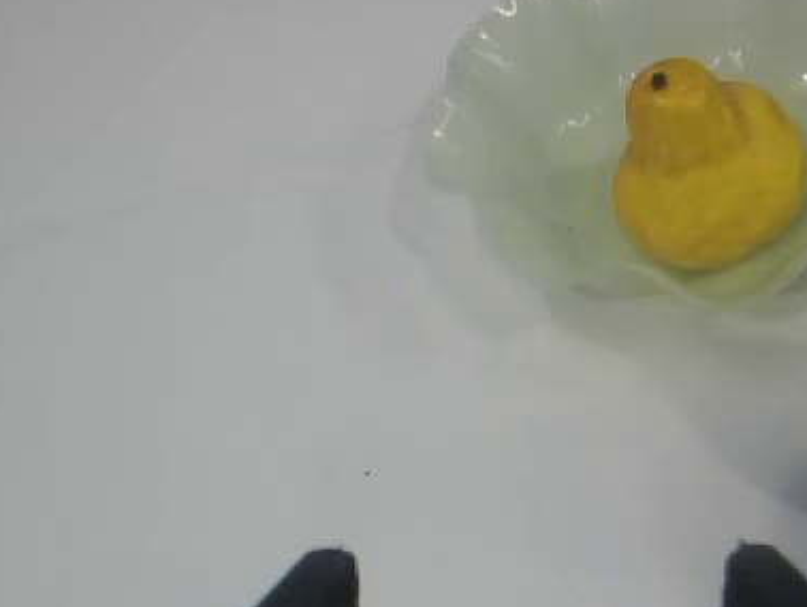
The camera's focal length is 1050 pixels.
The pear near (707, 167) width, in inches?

Approximately 2.7 inches.

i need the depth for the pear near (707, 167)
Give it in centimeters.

Roughly 37.6 centimeters.

